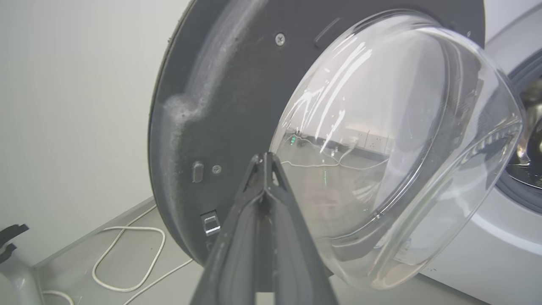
- How far away does the point at (477,235) sit from the point where this was shot? Tell me briefly.
- That's 43.0 cm.
- what is distance of the point at (477,274) to the camera
Tell me briefly.
- Somewhere near 46.3 cm.
- Checking: how far is the point at (474,284) from my camera right now? Tell me briefly.
- The depth is 47.8 cm.
- Where along the depth axis is the point at (488,277), counting from the camera? Tell me briefly.
- Roughly 45.0 cm.
- The point at (391,294): more than 30 cm from the lens or not? True or false?
- true
